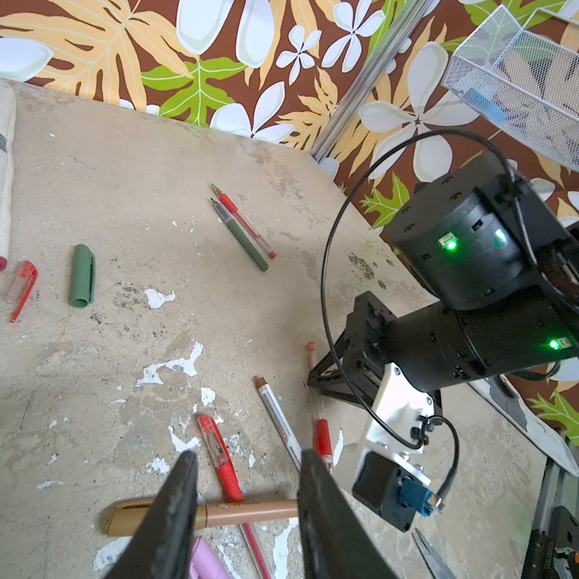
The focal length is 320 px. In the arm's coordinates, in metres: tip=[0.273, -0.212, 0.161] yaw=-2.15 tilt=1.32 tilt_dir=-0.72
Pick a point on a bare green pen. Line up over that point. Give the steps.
Bare green pen: pixel (226, 215)
Spot straight below the gripper: (124, 561)
Gap right in the picture ≈ 0.036 m
Gap up in the picture ≈ 0.343 m
Picture right, in the arm's axes = (cos(yaw), sin(yaw)) = (cos(-2.15), sin(-2.15)) = (-0.547, -0.837)
Picture up, in the arm's axes = (-sin(yaw), cos(yaw)) = (0.837, -0.547)
Move = gap right · picture right + gap up · picture up = 0.036 · (-0.547, -0.837) + 0.343 · (0.837, -0.547) = (0.267, -0.218) m
Goal = tip + move = (0.273, -0.212) + (0.267, -0.218) = (0.540, -0.430) m
Length of the move = √(0.267² + (-0.218)²) = 0.345 m
Lined up before the move (within 0.02 m)? 0.345 ≥ 0.02, so no
